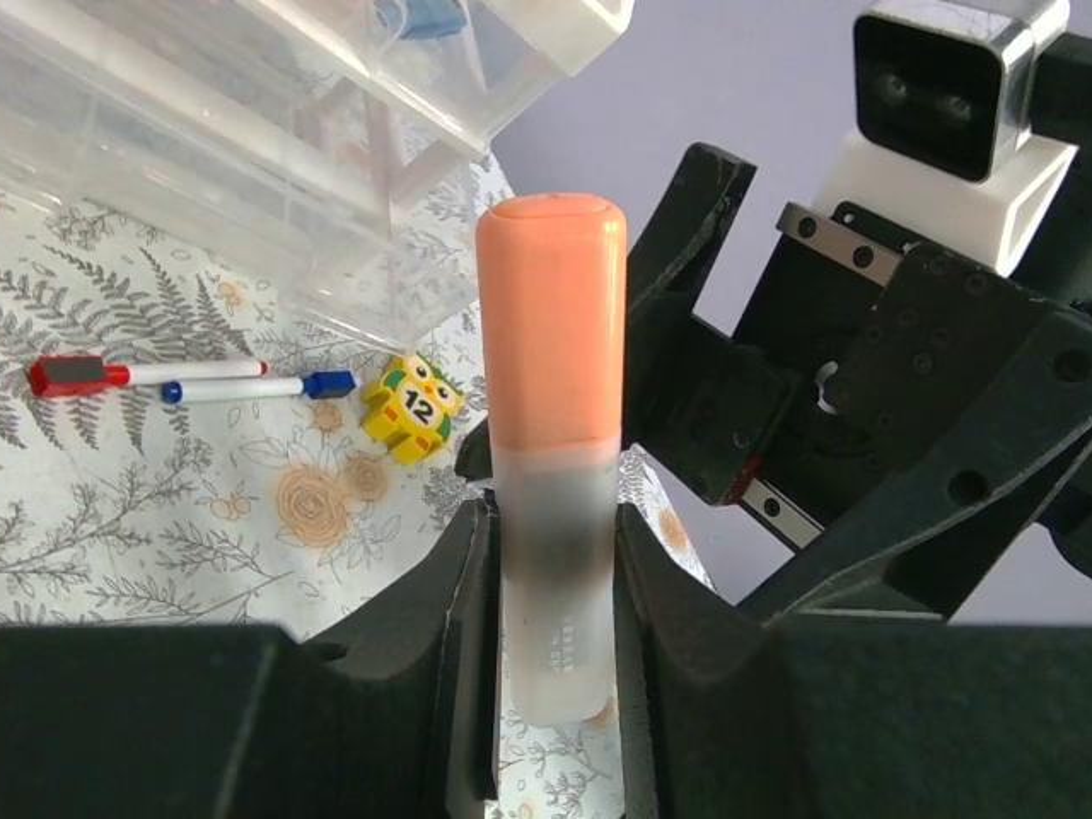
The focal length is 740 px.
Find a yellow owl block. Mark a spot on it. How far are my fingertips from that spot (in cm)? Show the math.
Where the fingertips would meet: at (557, 510), depth ≈ 14.9 cm
Yellow owl block: at (412, 400), depth ≈ 43.3 cm
Forward = object depth - fingertip depth = 43.3 - 14.9 = 28.4 cm
Right of the fingertips ≈ -9.0 cm
Down from the fingertips ≈ -2.9 cm
Total distance = sqrt(forward^2 + right^2 + down^2) = sqrt(28.4^2 + (-9.0)^2 + (-2.9)^2) = 29.9 cm
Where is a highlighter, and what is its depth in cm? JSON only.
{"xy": [551, 234], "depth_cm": 11.1}
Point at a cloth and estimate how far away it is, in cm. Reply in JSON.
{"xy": [115, 507], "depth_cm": 29.1}
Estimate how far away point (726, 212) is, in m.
0.213
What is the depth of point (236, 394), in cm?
35.4
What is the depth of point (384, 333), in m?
0.455
